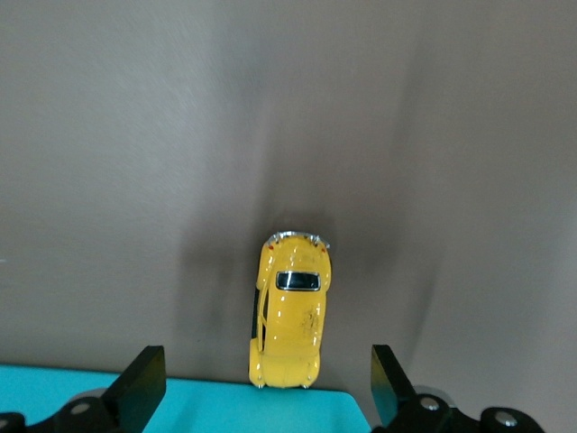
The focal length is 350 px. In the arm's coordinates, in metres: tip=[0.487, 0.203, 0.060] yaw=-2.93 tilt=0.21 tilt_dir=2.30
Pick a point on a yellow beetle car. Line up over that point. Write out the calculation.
Yellow beetle car: at (293, 280)
Going straight down, the gripper lands at: (266, 310)
Offset right in the image ≈ 0.016 m
Offset up in the image ≈ 0.018 m
Image right, in the arm's axes = (cos(yaw), sin(yaw)) = (cos(-2.93), sin(-2.93)) = (-0.978, -0.210)
Image up, in the arm's axes = (-sin(yaw), cos(yaw)) = (0.210, -0.978)
Move = offset right * image right + offset up * image up = 0.016 * (-0.978, -0.210) + 0.018 * (0.210, -0.978) = (-0.012, -0.021) m
Goal = tip + move = (0.487, 0.203) + (-0.012, -0.021) = (0.475, 0.182) m
Distance to move = sqrt((-0.012)^2 + (-0.021)^2) = 0.024 m
Lined up to begin with (within 0.02 m)? 0.024 >= 0.02, so no
